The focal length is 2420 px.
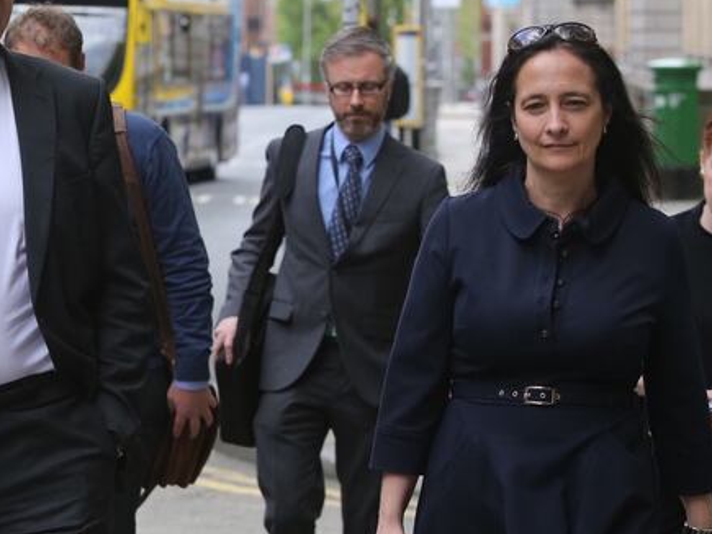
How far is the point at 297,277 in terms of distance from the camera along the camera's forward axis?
665 cm

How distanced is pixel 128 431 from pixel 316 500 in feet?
7.34

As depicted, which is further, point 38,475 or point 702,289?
point 702,289

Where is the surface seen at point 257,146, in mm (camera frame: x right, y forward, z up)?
(-2127, 52265, 2606)

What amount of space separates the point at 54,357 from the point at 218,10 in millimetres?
31013

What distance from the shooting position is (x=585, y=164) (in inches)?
163

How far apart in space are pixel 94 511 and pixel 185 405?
1260 millimetres

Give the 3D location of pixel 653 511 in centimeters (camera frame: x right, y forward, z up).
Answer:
(50, 413, -41)

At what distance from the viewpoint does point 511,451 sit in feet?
13.4

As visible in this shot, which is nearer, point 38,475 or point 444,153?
point 38,475

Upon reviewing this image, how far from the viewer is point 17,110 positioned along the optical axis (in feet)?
14.2

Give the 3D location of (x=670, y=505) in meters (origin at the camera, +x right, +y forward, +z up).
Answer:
(0.63, 4.87, -0.48)

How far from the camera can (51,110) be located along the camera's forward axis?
14.3 feet

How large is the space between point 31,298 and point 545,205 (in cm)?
91

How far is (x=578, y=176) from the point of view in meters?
4.15

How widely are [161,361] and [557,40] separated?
175cm

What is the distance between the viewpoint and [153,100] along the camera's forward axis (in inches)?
1222

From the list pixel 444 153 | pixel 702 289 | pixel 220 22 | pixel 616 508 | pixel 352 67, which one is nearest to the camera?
pixel 616 508

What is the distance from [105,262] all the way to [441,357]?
0.69 meters

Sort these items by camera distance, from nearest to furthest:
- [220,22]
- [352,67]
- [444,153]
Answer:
1. [352,67]
2. [220,22]
3. [444,153]

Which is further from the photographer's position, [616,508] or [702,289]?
[702,289]

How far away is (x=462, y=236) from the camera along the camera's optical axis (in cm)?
416

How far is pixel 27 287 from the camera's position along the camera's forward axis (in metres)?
4.25
